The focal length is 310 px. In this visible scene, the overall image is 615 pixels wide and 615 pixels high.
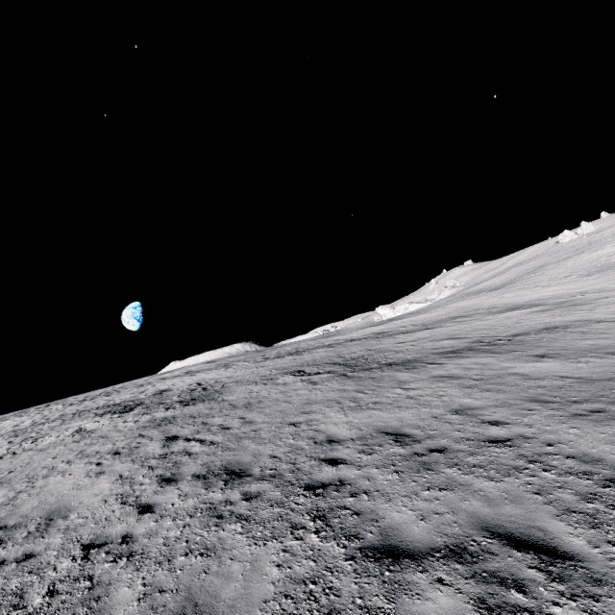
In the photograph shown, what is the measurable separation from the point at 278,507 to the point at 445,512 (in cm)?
289

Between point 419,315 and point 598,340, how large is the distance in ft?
106

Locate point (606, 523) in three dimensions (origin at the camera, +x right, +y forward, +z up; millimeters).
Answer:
(3977, 4086, -2867)

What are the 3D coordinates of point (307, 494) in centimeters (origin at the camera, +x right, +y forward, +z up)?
(1, 596, -363)

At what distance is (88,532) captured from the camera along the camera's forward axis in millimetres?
6066

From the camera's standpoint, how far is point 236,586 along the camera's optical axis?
409 centimetres

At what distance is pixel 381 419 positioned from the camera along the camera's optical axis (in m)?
9.20

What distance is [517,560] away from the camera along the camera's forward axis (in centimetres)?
375

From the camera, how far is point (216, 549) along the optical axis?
4883mm

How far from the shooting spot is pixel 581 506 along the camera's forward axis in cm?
445

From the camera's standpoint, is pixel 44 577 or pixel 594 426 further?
pixel 594 426

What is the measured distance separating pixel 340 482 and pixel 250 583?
2517 mm

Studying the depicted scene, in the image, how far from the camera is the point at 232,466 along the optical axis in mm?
7832

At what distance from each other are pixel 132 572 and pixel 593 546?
6379mm

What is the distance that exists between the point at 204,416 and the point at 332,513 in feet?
32.3

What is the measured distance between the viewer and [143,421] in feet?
50.1

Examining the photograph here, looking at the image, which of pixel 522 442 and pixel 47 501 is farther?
pixel 47 501

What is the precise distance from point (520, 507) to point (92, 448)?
1427 centimetres

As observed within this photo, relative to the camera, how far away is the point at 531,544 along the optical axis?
3.95 m

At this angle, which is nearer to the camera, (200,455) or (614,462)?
(614,462)

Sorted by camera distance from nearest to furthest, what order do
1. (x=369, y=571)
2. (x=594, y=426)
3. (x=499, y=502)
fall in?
1. (x=369, y=571)
2. (x=499, y=502)
3. (x=594, y=426)

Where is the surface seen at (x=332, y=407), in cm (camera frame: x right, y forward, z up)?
(93, 1120, -366)

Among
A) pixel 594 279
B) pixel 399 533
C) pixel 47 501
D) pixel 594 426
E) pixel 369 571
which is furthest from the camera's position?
pixel 594 279
